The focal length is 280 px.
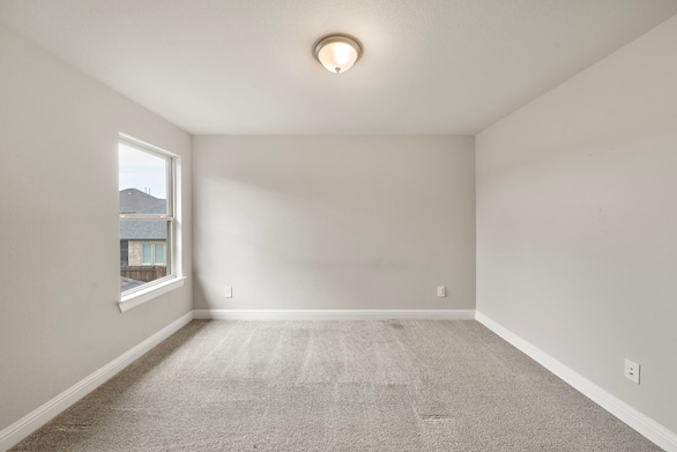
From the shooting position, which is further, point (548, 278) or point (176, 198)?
point (176, 198)

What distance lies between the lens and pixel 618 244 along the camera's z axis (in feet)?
5.60

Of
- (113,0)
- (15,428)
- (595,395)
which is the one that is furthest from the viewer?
(595,395)

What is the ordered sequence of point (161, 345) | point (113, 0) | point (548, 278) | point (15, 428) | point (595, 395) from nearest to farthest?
point (113, 0) < point (15, 428) < point (595, 395) < point (548, 278) < point (161, 345)

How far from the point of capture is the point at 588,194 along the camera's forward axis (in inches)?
74.8

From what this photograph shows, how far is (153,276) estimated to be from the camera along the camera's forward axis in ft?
9.45

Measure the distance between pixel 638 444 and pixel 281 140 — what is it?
3732mm

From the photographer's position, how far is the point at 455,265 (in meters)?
3.44

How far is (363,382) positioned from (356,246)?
1.61 meters

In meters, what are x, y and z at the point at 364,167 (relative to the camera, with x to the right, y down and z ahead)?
(0.32, -0.73, 3.40)

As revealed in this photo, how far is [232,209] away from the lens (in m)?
3.39

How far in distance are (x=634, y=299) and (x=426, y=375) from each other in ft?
4.59

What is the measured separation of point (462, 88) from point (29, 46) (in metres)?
2.82

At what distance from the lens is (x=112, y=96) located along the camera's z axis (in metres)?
2.18

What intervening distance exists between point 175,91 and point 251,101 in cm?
58

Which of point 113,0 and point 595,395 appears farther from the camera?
point 595,395

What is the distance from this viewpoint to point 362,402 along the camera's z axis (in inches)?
73.4

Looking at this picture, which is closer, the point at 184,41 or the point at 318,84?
the point at 184,41

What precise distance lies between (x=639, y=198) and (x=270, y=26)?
2267 millimetres

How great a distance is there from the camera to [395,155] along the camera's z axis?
134 inches

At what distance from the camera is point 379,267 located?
11.3ft

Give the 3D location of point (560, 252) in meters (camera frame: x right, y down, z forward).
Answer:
(1.72, 0.20, 2.14)

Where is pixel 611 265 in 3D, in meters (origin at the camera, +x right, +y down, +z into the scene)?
(1.73, 0.25, 1.75)
